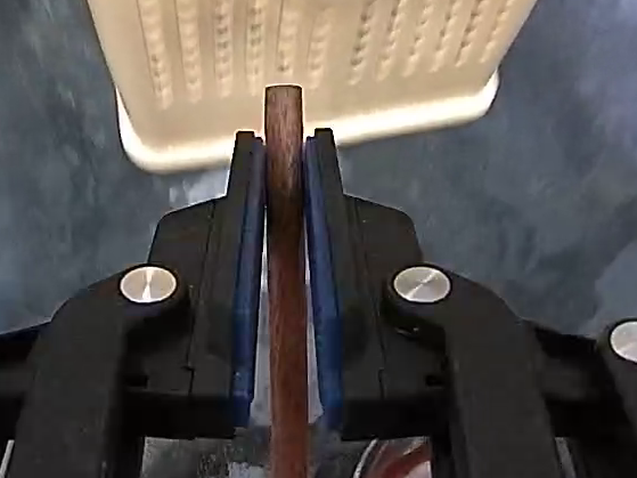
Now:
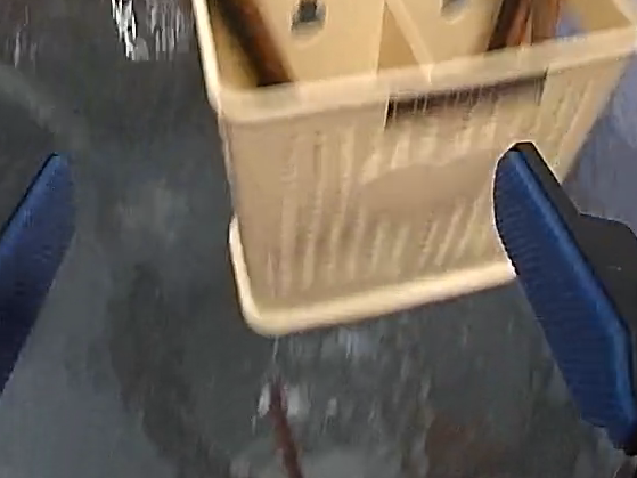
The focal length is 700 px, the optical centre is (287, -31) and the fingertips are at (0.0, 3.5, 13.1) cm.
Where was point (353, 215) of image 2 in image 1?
out of view
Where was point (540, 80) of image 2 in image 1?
out of view
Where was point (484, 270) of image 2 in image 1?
[446, 103]
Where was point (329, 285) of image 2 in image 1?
[228, 102]
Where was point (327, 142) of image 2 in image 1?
out of view
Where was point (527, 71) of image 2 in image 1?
out of view
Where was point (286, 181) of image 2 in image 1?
out of view
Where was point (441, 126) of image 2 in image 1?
out of view
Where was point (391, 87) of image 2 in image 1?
out of view
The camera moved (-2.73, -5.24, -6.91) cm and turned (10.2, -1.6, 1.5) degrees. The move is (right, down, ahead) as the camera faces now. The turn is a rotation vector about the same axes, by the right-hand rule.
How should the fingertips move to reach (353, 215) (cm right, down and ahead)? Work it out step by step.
In image 1: out of view, so can't triangulate
Estimated depth ≈ 22.8 cm
Right of the camera ≈ 2.3 cm
Down from the camera ≈ 8.4 cm
From the fingertips = (right, down, depth) - fingertips = (2.3, 8.4, 22.8) - (0.0, 3.5, 13.1) = (2.3, 4.9, 9.7) cm
Between the fingers? no
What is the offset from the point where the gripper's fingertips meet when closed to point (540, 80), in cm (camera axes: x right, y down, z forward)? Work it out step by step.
In image 1: out of view, so can't triangulate
Estimated depth ≈ 20.3 cm
Right of the camera ≈ 7.8 cm
Down from the camera ≈ 3.4 cm
From the fingertips = (right, down, depth) - fingertips = (7.8, 3.4, 20.3) - (0.0, 3.5, 13.1) = (7.8, -0.1, 7.2) cm
Between the fingers? no
